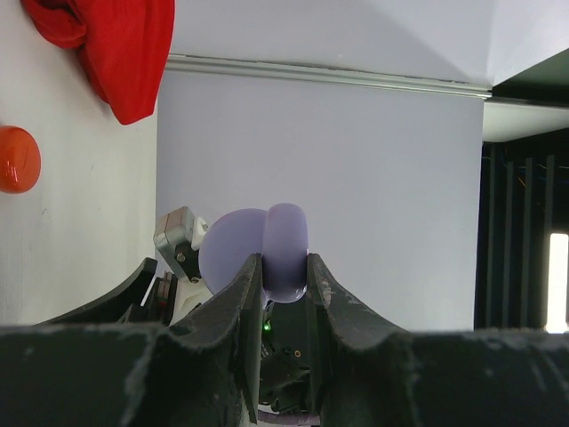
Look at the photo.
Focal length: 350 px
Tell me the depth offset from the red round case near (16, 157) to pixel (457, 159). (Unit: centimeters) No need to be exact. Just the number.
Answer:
79
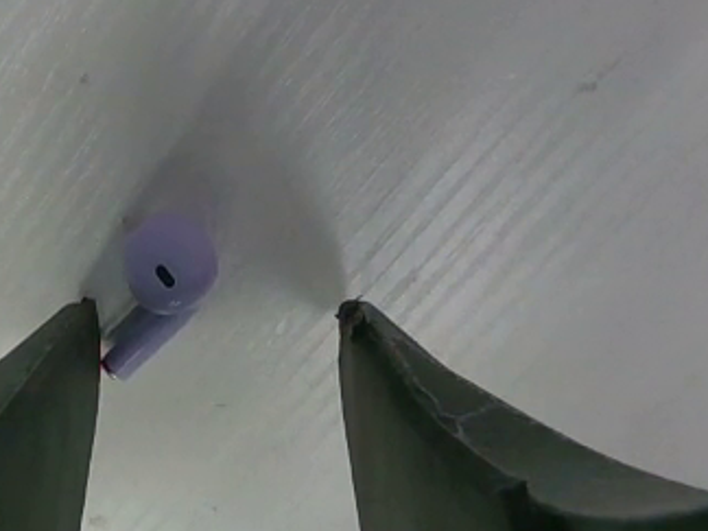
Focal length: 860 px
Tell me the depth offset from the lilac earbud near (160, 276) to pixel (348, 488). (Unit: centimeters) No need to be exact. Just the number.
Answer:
3
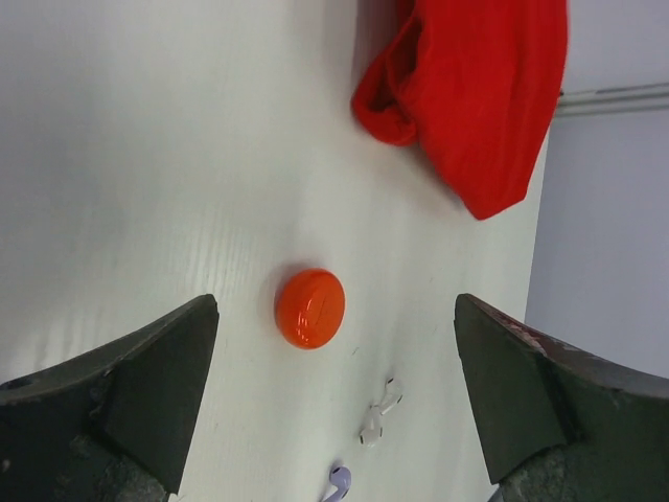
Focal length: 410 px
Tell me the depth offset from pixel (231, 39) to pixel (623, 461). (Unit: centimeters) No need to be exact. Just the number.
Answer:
-13
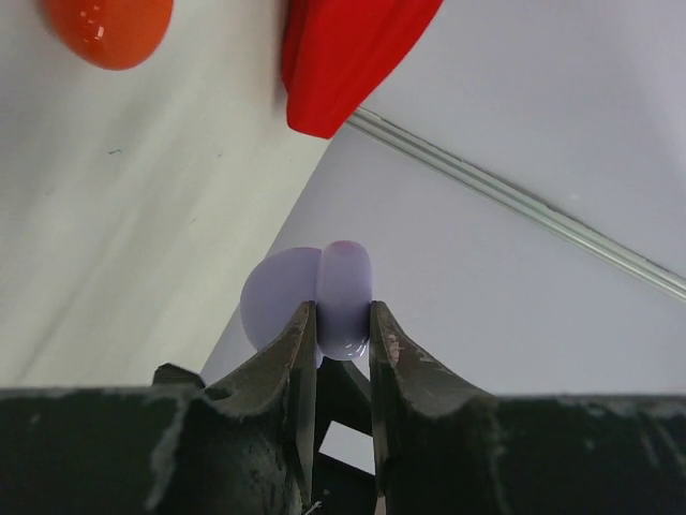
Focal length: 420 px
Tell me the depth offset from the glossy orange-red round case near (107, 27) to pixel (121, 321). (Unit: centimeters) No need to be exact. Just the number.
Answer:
17
